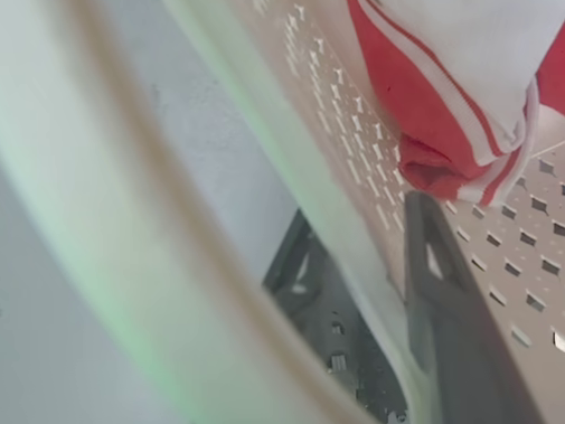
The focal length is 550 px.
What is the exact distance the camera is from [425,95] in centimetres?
17.3

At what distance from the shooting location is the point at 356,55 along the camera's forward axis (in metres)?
0.178

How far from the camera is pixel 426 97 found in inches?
6.84

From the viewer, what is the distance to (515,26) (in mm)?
156
